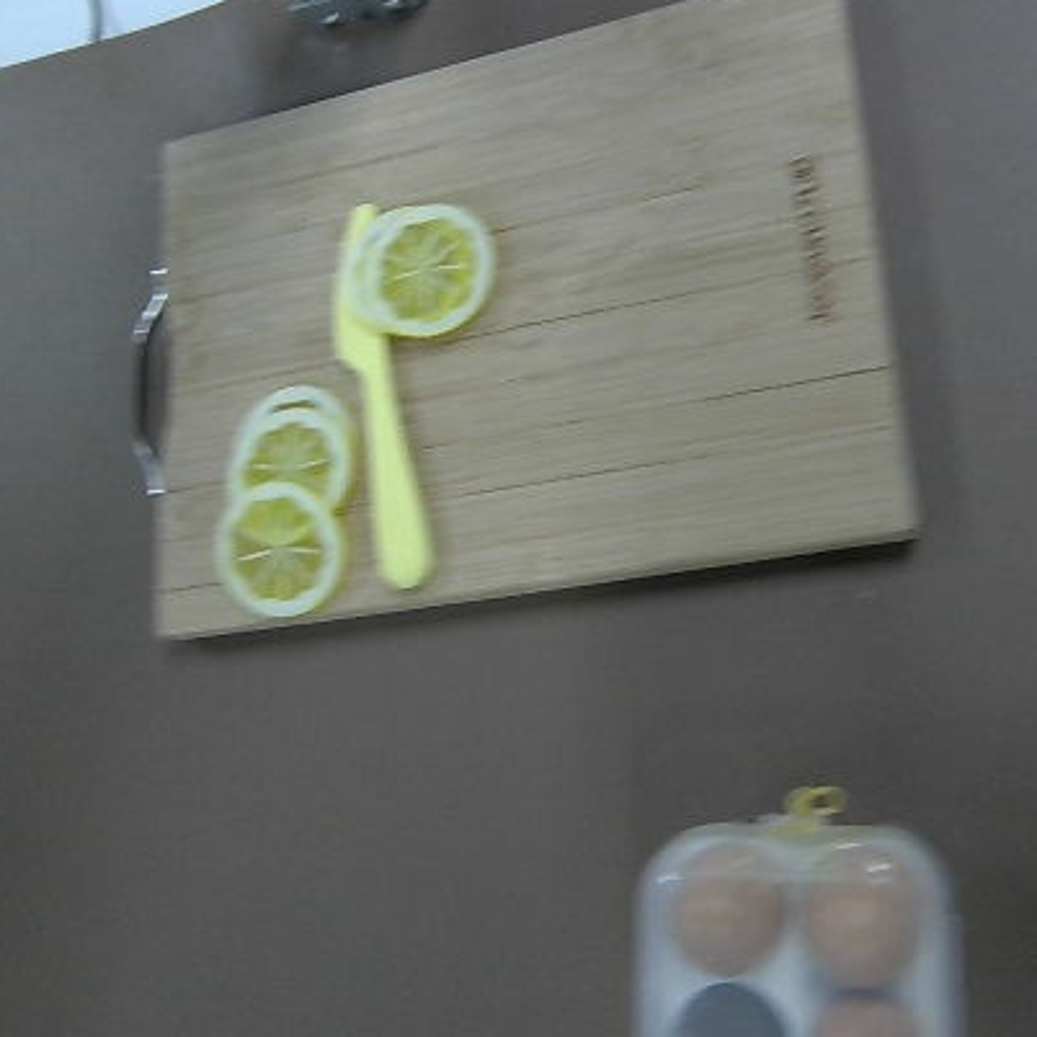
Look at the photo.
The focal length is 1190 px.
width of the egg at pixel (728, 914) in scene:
3.5 centimeters
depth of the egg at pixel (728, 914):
38.9 centimeters
